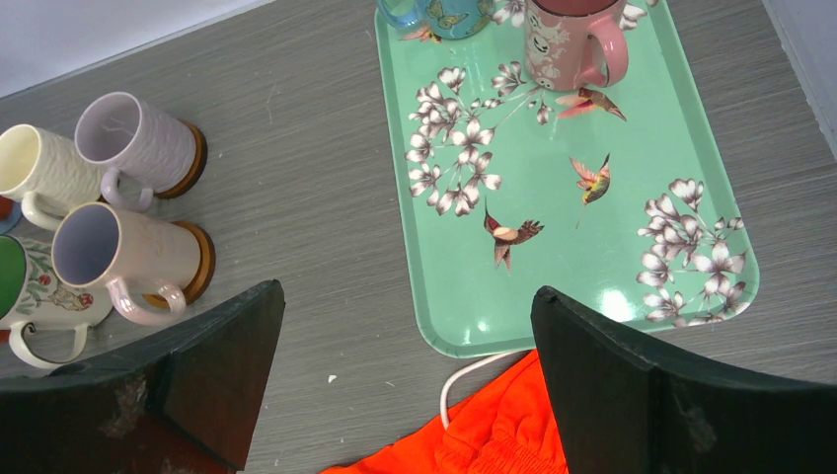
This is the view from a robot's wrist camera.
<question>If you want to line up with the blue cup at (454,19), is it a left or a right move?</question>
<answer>Right</answer>
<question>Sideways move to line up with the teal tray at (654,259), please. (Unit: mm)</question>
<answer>231 mm right</answer>
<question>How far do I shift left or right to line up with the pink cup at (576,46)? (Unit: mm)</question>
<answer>149 mm right</answer>
